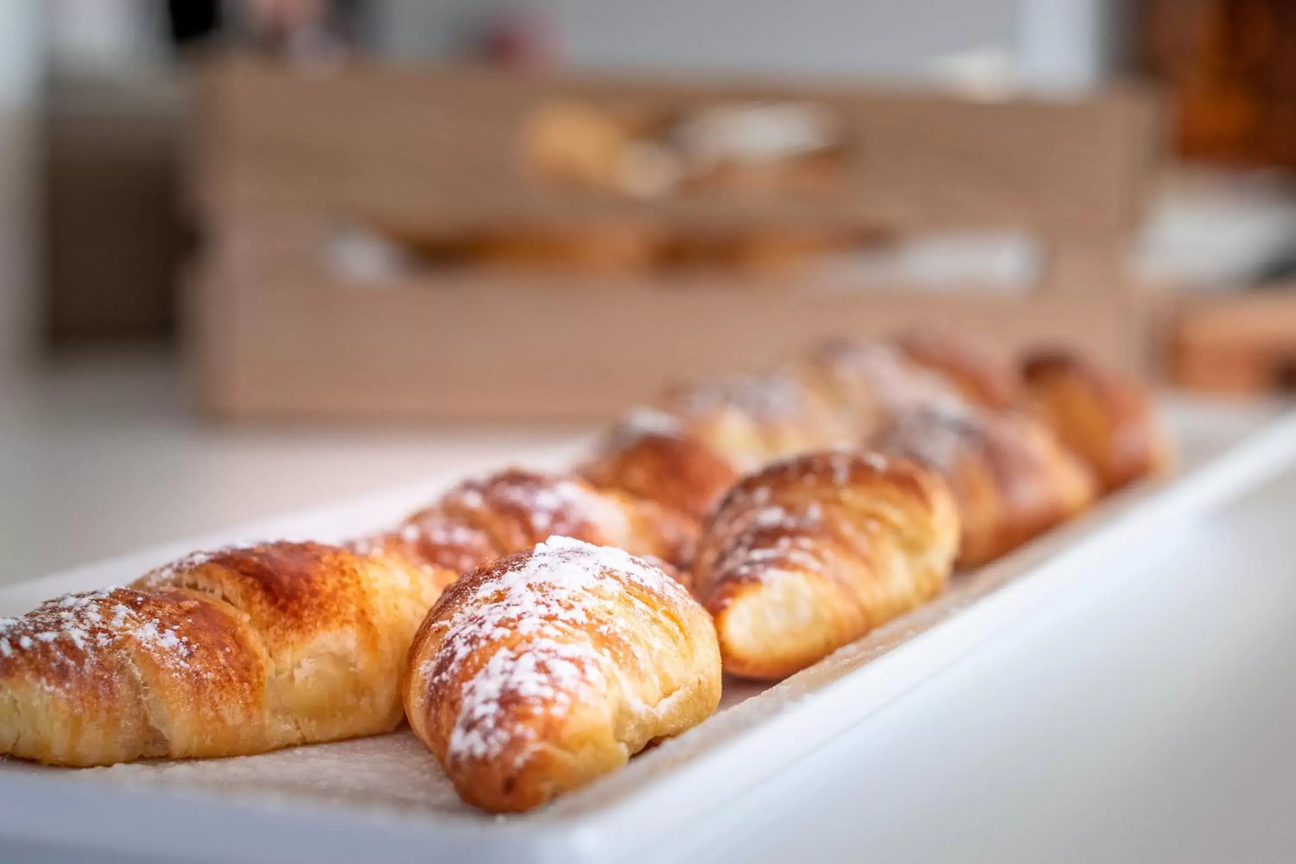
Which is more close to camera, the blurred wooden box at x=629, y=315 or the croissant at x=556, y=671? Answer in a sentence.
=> In this photo, of the blurred wooden box at x=629, y=315 and the croissant at x=556, y=671, the one closer to the camera is the croissant.
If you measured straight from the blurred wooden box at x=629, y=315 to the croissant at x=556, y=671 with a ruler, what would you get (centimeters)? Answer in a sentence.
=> The distance separating the blurred wooden box at x=629, y=315 and the croissant at x=556, y=671 is roughly 50.0 centimetres.
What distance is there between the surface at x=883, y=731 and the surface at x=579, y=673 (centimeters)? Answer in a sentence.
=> The 3D distance between the surface at x=883, y=731 and the surface at x=579, y=673 comes to 8.7 centimetres.
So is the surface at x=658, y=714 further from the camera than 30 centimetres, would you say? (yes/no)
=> Yes
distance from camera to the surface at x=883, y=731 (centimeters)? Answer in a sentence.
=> From where the picture was taken, the surface at x=883, y=731 is about 50.5 centimetres away.
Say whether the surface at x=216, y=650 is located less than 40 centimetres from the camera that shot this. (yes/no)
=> No
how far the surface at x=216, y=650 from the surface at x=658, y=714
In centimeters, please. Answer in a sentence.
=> The vector from the surface at x=216, y=650 to the surface at x=658, y=714 has a length of 8.9 centimetres.
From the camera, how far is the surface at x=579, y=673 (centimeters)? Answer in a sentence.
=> In this image, the depth of the surface at x=579, y=673 is roughly 44.8 centimetres.
